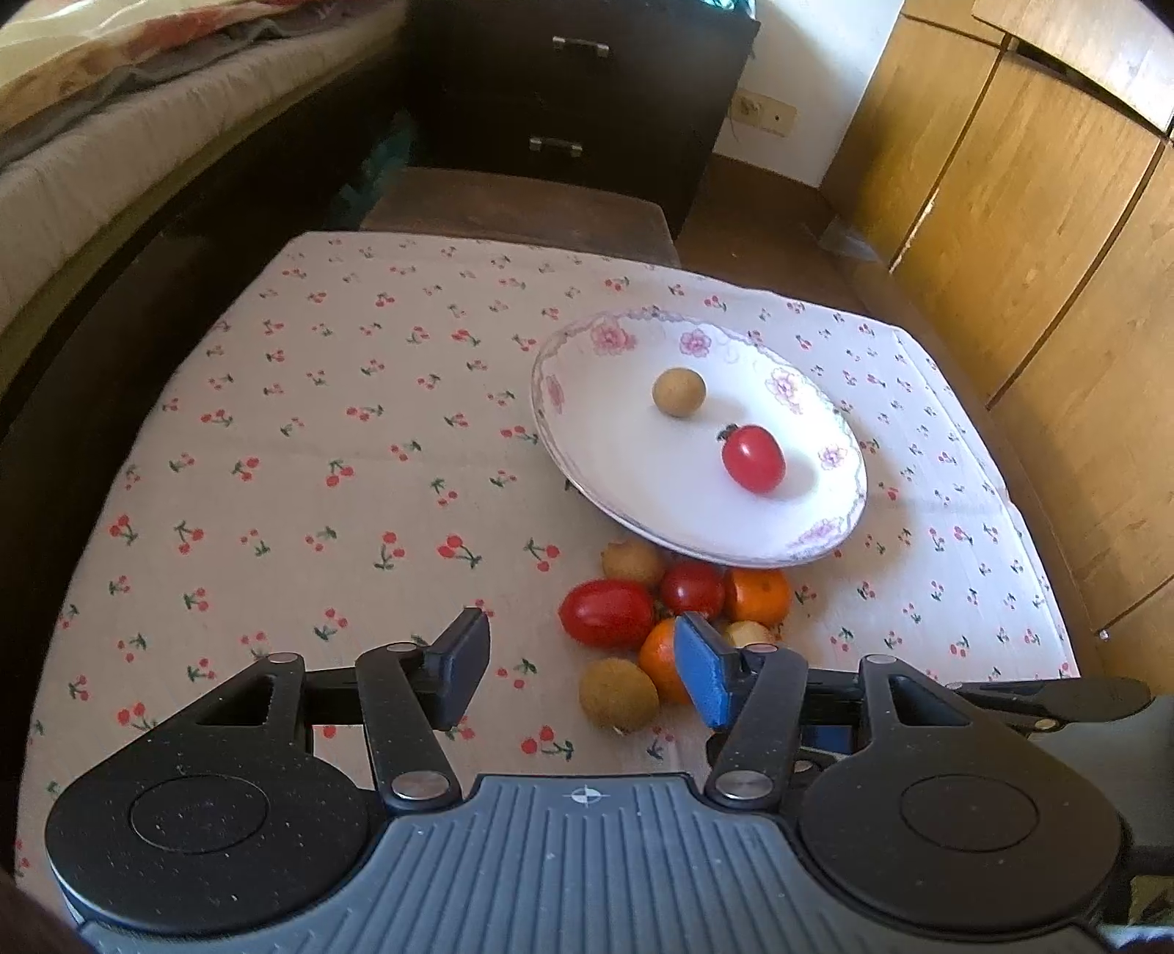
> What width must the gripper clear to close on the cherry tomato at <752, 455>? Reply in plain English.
About 1.5in across.
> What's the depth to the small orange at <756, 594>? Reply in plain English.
Looks like 8.9in.
